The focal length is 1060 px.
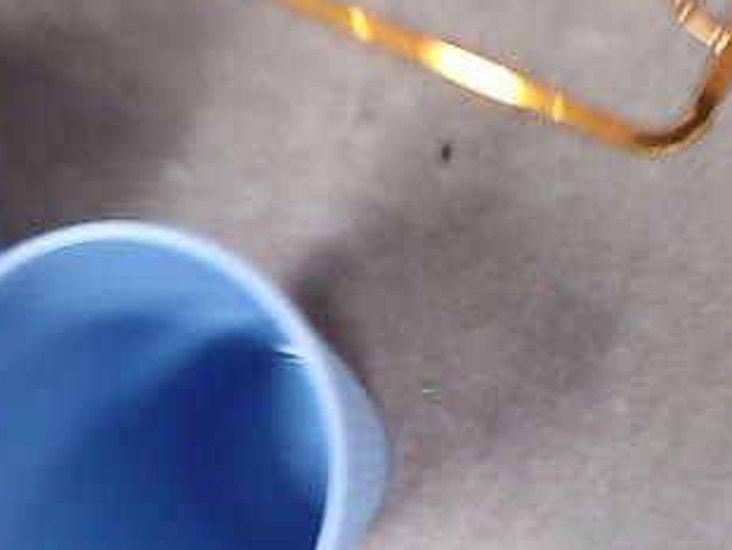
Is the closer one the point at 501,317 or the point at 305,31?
the point at 501,317

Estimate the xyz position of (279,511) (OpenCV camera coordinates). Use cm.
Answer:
(-2.3, 6.2, 27.3)

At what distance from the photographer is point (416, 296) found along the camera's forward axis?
0.902 feet

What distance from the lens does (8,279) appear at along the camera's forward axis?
0.19 metres

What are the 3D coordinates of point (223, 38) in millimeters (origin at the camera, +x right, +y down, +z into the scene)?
(-39, -63, 296)

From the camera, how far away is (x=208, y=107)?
294mm

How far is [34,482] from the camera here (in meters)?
0.22

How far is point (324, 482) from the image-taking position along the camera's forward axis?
0.27 metres

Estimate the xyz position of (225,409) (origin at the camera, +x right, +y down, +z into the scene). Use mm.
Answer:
(-37, 35, 279)

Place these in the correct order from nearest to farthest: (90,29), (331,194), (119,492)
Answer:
(119,492), (331,194), (90,29)

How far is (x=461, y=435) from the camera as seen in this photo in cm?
26.8

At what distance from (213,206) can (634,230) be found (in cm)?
11.0

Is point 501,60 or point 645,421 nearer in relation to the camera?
point 645,421

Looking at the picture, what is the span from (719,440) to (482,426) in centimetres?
5.7

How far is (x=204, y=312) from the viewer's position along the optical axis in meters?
0.24

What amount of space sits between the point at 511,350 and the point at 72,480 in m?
0.11

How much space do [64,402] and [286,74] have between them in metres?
0.11

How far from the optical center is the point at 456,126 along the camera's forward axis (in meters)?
0.28

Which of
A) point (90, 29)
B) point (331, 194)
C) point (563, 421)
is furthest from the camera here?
point (90, 29)

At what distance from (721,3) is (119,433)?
17.9 cm

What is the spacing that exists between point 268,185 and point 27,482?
10.7 centimetres

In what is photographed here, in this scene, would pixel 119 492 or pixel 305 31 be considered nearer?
pixel 119 492

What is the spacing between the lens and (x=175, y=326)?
24.5 centimetres
